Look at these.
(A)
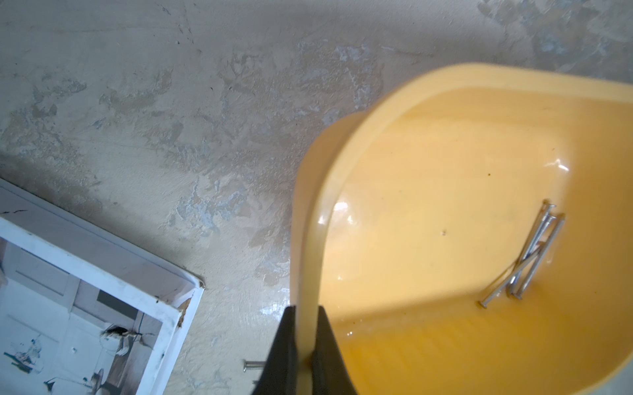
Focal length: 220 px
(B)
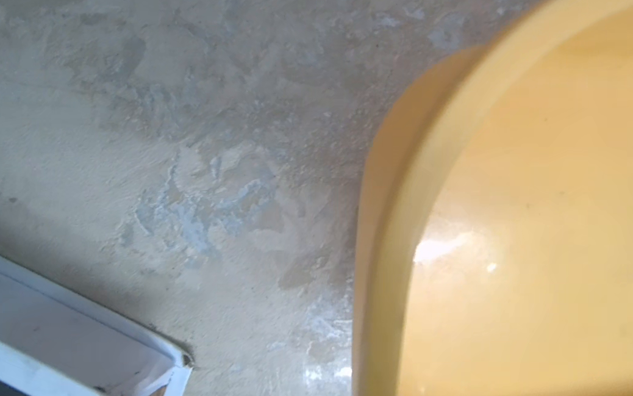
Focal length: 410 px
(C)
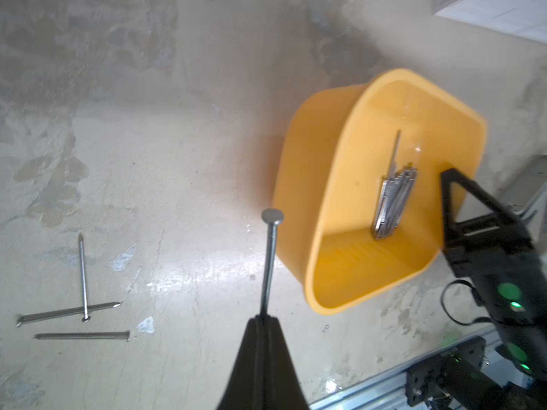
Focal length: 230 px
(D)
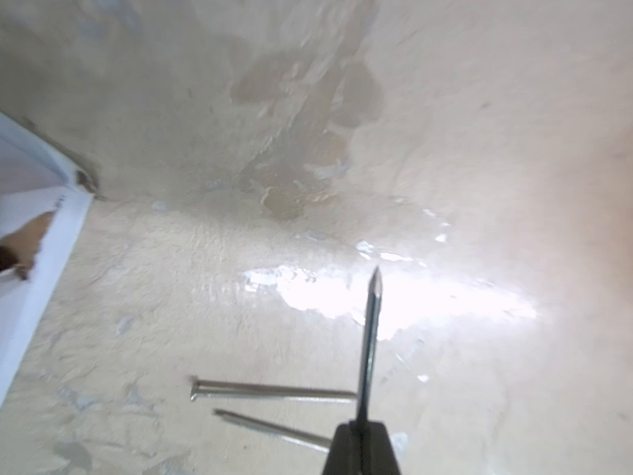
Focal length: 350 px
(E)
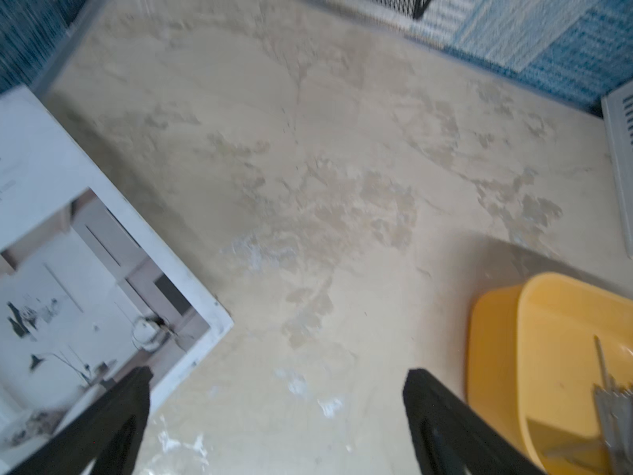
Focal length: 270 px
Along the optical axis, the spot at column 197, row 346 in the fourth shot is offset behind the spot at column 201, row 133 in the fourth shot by 31 millimeters.
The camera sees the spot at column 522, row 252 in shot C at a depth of 218 millimeters.
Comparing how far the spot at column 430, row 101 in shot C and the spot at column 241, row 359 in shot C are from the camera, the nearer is the spot at column 241, row 359 in shot C.
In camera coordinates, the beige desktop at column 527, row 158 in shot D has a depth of 112 millimeters.
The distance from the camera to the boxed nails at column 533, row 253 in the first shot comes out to 187 millimeters.
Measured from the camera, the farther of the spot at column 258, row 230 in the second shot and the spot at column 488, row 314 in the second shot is the spot at column 258, row 230 in the second shot.
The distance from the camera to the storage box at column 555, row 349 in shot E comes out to 334 millimeters.
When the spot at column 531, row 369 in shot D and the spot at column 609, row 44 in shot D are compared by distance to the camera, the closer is the spot at column 609, row 44 in shot D.
